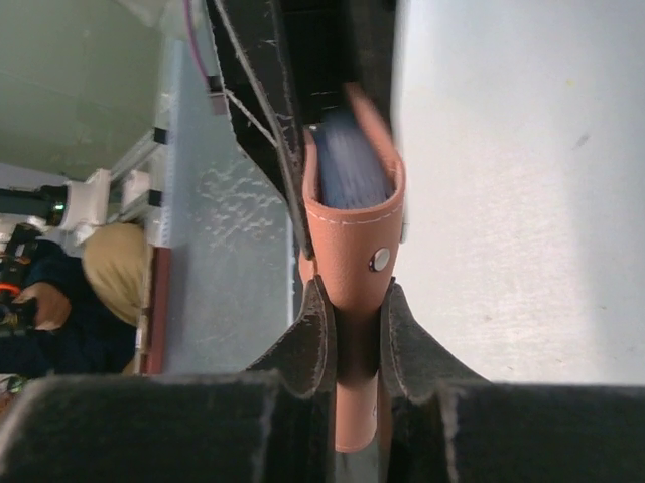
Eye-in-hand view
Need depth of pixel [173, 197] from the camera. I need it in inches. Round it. 30 inches from the camera.
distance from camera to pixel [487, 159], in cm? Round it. It's roughly 31 centimeters from the lens.
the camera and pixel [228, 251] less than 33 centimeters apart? No
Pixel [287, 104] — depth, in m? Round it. About 0.14 meters from the camera.
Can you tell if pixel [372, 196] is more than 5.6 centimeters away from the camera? Yes
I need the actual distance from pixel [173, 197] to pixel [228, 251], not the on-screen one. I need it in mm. About 233 millimeters apart.
